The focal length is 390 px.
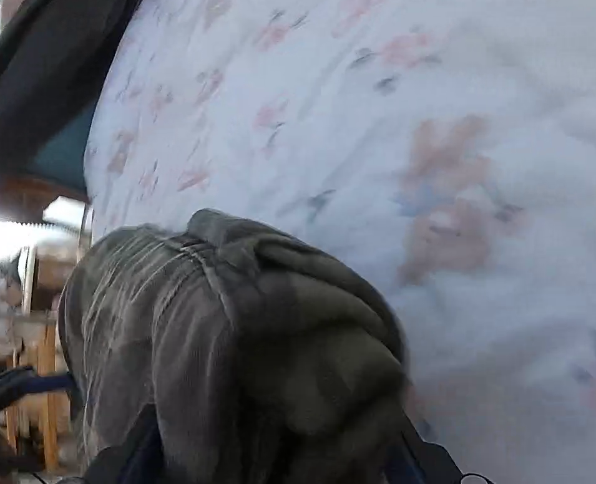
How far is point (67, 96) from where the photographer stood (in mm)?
481

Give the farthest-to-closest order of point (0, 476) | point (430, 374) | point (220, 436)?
point (0, 476), point (430, 374), point (220, 436)

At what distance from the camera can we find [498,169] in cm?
12.6

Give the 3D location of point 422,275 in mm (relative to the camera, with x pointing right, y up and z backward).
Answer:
(47, -12, -141)

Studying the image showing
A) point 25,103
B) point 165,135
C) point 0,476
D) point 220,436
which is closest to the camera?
point 220,436

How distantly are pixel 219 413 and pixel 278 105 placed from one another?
197 mm

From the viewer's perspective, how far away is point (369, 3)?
191 millimetres

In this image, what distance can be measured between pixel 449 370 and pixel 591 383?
5.3cm

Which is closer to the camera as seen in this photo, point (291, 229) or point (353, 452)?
point (353, 452)

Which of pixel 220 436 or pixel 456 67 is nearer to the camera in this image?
pixel 220 436

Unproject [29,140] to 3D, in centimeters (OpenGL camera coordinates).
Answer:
(-36.4, 16.0, -43.0)

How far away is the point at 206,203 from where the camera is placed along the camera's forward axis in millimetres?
267

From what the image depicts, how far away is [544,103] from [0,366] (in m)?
1.84

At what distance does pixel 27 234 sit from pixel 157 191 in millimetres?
2334

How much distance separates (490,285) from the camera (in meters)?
0.12

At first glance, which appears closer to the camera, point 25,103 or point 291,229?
point 291,229

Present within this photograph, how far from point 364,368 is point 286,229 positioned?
123mm

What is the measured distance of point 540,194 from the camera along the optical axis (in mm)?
113

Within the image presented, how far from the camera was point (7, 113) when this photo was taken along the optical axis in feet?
1.33

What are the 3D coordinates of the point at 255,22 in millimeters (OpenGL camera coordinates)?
(-30, 181, -276)

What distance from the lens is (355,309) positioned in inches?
3.87

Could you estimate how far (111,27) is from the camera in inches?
20.93

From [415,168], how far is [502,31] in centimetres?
7.7
